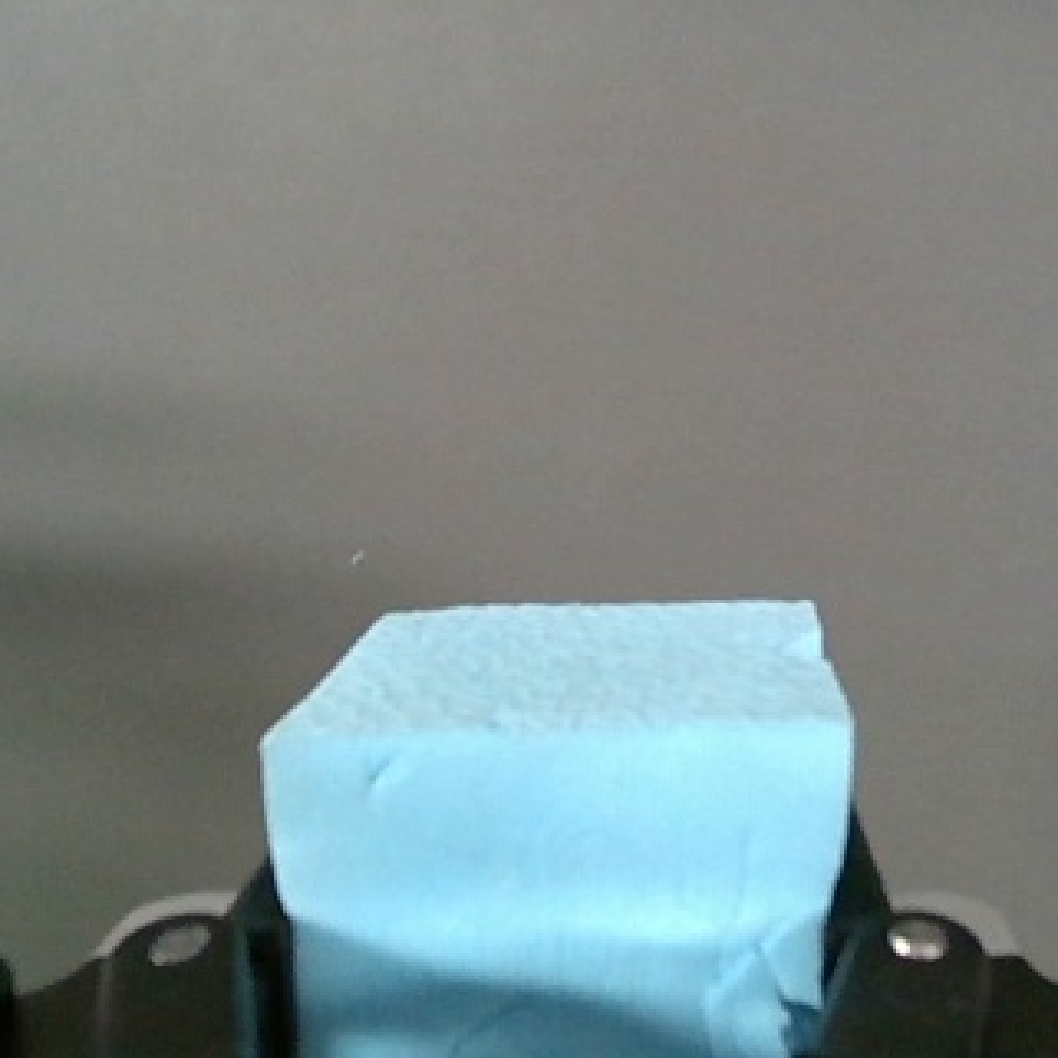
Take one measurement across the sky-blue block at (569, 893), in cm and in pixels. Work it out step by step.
True size ≈ 5.4 cm
Endpoints: (281, 893), (828, 893)
Size in pixels = 828 - 281 = 547 px
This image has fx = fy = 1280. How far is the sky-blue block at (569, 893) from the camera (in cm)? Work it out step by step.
Distance = focal length * true size / size in pixels = 1280 * 5.4 / 547 = 12.6 cm
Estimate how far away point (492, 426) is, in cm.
53.9
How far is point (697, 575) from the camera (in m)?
0.534
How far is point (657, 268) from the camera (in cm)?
52.2
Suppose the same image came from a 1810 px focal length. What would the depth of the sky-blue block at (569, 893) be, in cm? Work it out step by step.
Distance = focal length * true size / size in pixels = 1810 * 5.4 / 547 = 17.9 cm
